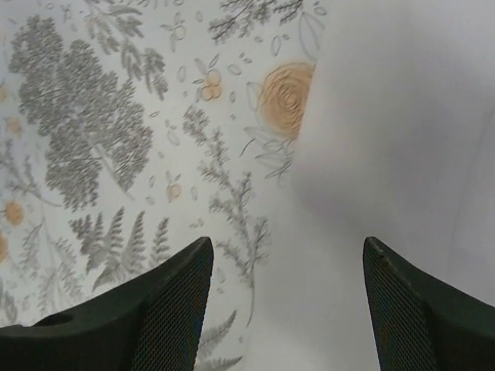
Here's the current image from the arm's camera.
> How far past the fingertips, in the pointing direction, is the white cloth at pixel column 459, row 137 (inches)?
2.1
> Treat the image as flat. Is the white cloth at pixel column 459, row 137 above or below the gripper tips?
above
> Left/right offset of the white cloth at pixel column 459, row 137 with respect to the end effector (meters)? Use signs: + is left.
-0.077
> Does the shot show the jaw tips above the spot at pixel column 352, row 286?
yes
